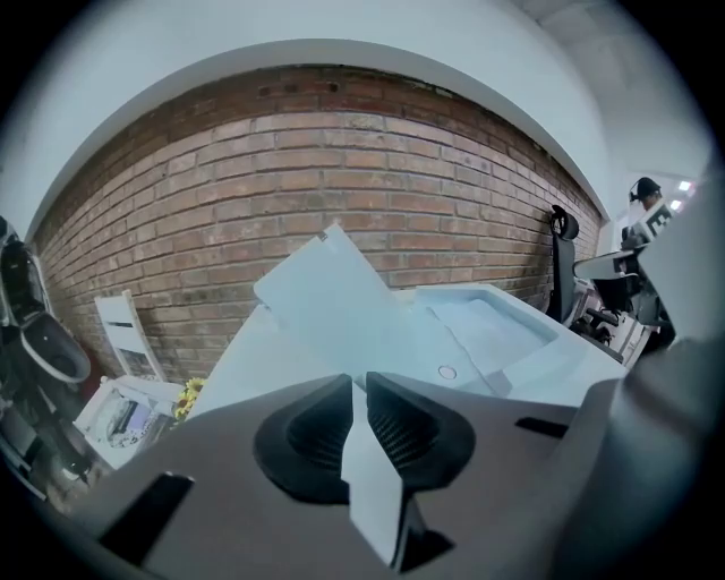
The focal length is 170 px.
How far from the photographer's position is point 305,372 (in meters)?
0.237

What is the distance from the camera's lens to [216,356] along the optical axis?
501 millimetres

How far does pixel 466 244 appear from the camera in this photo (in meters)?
0.541

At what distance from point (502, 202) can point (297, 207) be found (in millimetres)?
749

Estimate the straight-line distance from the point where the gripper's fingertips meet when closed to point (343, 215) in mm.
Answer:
419

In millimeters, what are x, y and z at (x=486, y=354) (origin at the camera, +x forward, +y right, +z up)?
(241, 221, -110)

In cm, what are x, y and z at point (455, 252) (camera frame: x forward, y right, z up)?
(54.3, 34.5, 13.3)

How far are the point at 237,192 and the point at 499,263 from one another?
37.95 inches

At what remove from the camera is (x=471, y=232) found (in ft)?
1.737

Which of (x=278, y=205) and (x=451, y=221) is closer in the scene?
(x=278, y=205)

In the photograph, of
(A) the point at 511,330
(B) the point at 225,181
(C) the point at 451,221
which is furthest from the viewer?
(C) the point at 451,221

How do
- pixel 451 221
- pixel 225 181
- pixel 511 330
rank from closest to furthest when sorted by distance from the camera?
pixel 511 330, pixel 225 181, pixel 451 221

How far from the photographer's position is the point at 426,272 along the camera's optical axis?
1.794 feet

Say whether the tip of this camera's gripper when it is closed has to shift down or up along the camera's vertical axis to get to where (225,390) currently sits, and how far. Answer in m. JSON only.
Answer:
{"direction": "down", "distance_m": 0.097}

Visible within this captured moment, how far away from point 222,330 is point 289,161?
21.71 inches

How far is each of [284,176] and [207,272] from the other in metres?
0.353

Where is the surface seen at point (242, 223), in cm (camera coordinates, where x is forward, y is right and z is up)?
(39.1, -30.7, 17.8)

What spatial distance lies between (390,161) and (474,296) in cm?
43.5

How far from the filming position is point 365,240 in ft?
1.554

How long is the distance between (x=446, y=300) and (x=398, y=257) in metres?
0.192

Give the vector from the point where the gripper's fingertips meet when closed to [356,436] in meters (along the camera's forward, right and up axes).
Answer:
(0.042, -0.009, -0.106)

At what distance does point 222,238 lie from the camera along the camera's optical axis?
0.390 meters

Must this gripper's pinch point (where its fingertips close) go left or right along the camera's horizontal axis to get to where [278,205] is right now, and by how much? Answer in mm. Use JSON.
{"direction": "left", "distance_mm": 215}

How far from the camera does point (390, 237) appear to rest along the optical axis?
484mm

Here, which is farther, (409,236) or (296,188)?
(409,236)

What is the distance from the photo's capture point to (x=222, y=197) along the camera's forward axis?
0.354 meters
